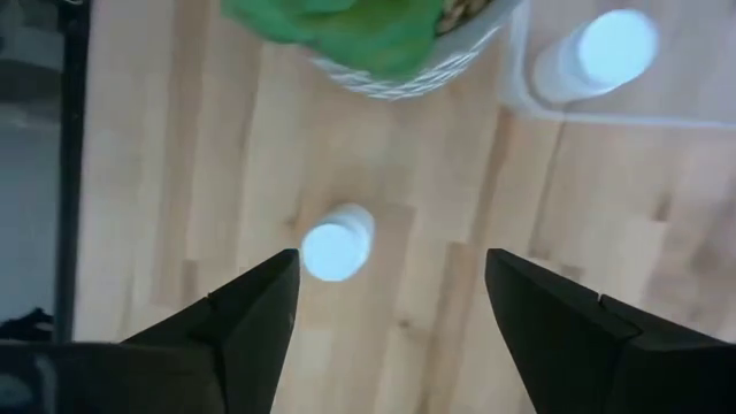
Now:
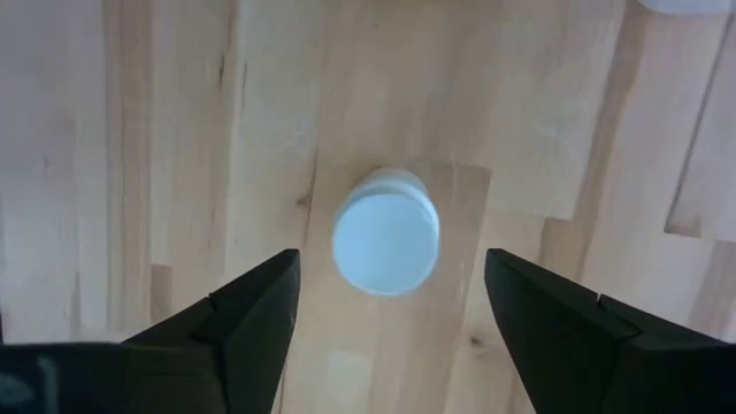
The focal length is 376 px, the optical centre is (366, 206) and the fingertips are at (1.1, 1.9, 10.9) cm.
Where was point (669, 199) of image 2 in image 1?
[530, 235]
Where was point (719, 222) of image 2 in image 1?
[562, 252]
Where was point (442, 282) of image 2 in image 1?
[381, 282]
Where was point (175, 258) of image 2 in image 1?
[202, 256]
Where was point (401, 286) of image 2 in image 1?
[353, 284]
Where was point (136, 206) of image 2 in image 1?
[178, 219]
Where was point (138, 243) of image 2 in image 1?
[177, 244]
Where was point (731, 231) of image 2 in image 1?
[570, 258]
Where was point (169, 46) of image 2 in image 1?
[210, 115]
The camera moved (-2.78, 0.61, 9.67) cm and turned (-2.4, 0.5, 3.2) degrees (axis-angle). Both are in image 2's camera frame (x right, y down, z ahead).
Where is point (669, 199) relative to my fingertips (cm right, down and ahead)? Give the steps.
Same point in image 1: (530, 235)
Lens distortion: small
With the camera's turn undone = (530, 235) rotated by (2.4, -0.5, -3.2) degrees = (527, 210)
Disparity in x = 527 - 669 = -142 px
Pixels from centre = 527 - 366 = 161 px
Depth = (focal length · move right - pixels from centre · move ahead) / disparity = (376 · (-2.78) - 161 · 9.67) / (-142) = (-1045.28 - 1556.87) / (-142) = -2602.15 / (-142) = 18.3 cm
Right of the camera ≈ 15.0 cm
Down from the camera ≈ -0.3 cm
From the fingertips = (right, down, depth) - fingertips = (15.0, -0.3, 18.3) - (1.1, 1.9, 10.9) = (13.9, -2.2, 7.4) cm
Would closing now pinch that exact spot? no
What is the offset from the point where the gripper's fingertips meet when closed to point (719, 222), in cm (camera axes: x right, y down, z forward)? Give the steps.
Same point in image 1: (562, 252)
Lens distortion: small
With the camera's turn undone = (562, 252) rotated by (2.4, -0.5, -3.2) degrees = (559, 225)
Disparity in x = 559 - 719 = -160 px
Pixels from centre = 559 - 366 = 193 px
Depth = (focal length · move right - pixels from centre · move ahead) / disparity = (376 · (-2.78) - 193 · 9.67) / (-160) = (-1045.28 - 1866.31) / (-160) = -2911.59 / (-160) = 18.2 cm
Right of the camera ≈ 17.3 cm
Down from the camera ≈ 0.8 cm
From the fingertips = (right, down, depth) - fingertips = (17.3, 0.8, 18.2) - (1.1, 1.9, 10.9) = (16.2, -1.1, 7.3) cm
Would closing now pinch that exact spot? no
